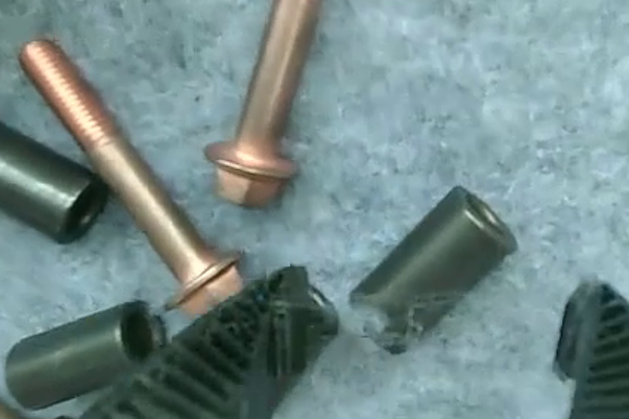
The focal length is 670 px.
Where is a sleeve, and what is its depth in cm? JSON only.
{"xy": [435, 267], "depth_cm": 13.7}
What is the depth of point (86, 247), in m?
0.168
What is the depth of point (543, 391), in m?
0.154
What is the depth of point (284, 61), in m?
0.141
